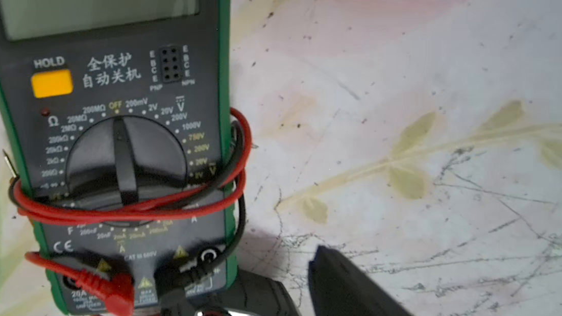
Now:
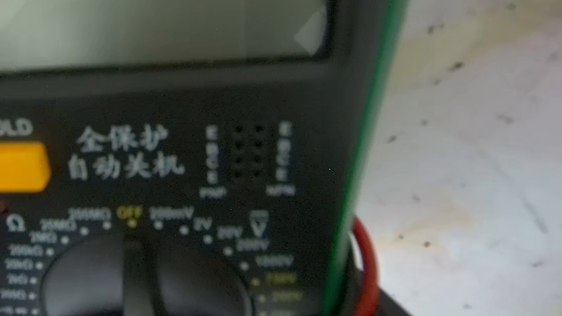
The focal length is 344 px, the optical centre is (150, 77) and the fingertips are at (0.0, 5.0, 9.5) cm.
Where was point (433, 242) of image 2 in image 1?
[301, 123]
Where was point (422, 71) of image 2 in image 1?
[255, 22]
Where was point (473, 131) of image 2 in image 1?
[293, 48]
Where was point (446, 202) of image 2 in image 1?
[298, 95]
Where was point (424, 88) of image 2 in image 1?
[259, 31]
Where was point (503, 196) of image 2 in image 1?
[326, 83]
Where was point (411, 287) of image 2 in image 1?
[302, 158]
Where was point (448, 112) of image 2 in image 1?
[277, 41]
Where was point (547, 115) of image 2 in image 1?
[326, 30]
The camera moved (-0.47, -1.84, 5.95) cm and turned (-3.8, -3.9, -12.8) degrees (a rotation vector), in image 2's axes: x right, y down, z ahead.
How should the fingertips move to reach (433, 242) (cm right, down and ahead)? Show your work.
Same point in image 1: (301, 123)
Lens distortion: small
Without the rotation = (301, 123) rotated by (3.8, 3.9, 12.8) degrees = (316, 137)
Parallax in x = 316 - 433 = -117 px
Pixels from centre = 316 - 150 = 166 px
Depth = (focal length * move right - pixels from centre * move ahead) / parallax = (344 * (-0.47) - 166 * 5.95) / (-117) = (-161.68 - 987.7) / (-117) = -1149.38 / (-117) = 9.8 cm
Right of the camera ~ 8.1 cm
Down from the camera ~ 4.4 cm
Offset = (right, down, depth) - fingertips = (8.1, 4.4, 9.8) - (0.0, 5.0, 9.5) = (8.1, -0.6, 0.3) cm
Is that point where the fingertips would close? no
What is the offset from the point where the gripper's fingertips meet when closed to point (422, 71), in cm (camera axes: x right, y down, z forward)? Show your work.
Same point in image 1: (255, 22)
Lens distortion: small
Without the rotation = (255, 22) rotated by (3.8, 3.9, 12.8) degrees = (295, 25)
Parallax in x = 295 - 422 = -127 px
Pixels from centre = 295 - 150 = 145 px
Depth = (focal length * move right - pixels from centre * move ahead) / parallax = (344 * (-0.47) - 145 * 5.95) / (-127) = (-161.68 - 862.75) / (-127) = -1024.43 / (-127) = 8.1 cm
Right of the camera = (x - centre x) * depth / focal length = (422 - 150) * 8.1 / 344 = 6.4 cm
Down from the camera = (y - centre y) * depth / focal length = (71 - 77) * 8.1 / 344 = -0.1 cm
Offset = (right, down, depth) - fingertips = (6.4, -0.1, 8.1) - (0.0, 5.0, 9.5) = (6.4, -5.1, -1.4) cm
Is that point where the fingertips would close? no
